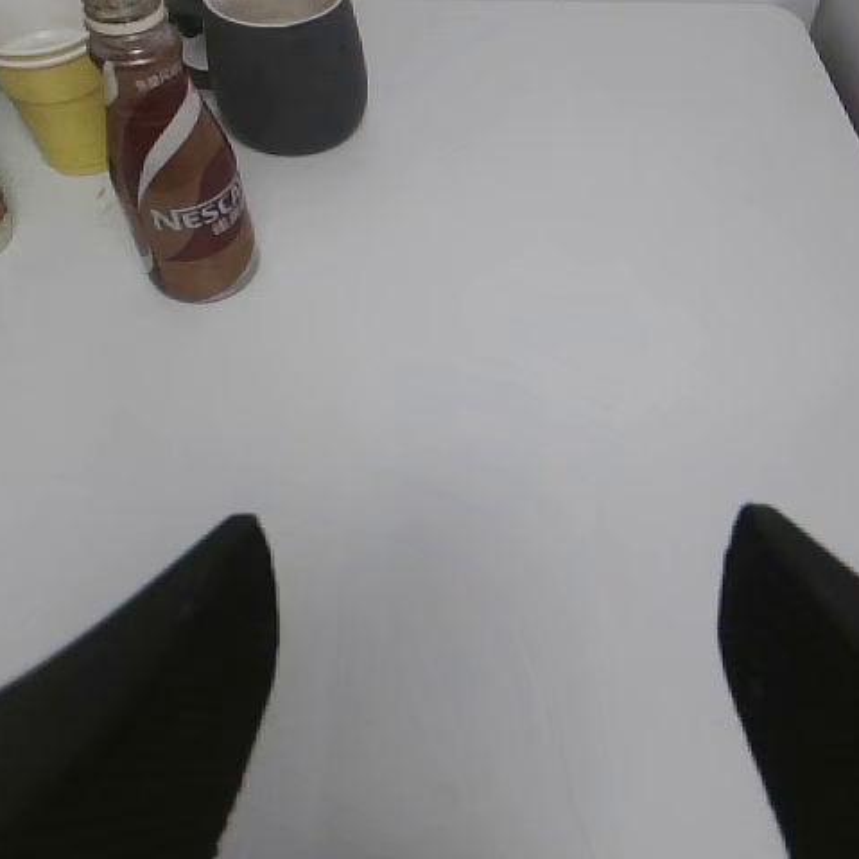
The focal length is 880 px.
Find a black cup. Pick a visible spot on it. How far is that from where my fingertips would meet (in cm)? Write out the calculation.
Where the fingertips would meet: pixel (504, 580), depth ≈ 12.1 cm
Black cup: pixel (287, 65), depth ≈ 47.7 cm
Ahead = object depth − fingertip depth = 47.7 − 12.1 = 35.6 cm
Right of the fingertips ≈ -12.0 cm
Down from the fingertips ≈ -20.3 cm
Straight-line distance = √(ahead² + right² + down²) = √(35.6² + (-12.0)² + (-20.3)²) = 42.7 cm
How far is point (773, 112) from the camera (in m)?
0.570
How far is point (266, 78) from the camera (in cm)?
48.2
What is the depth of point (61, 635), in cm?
34.5
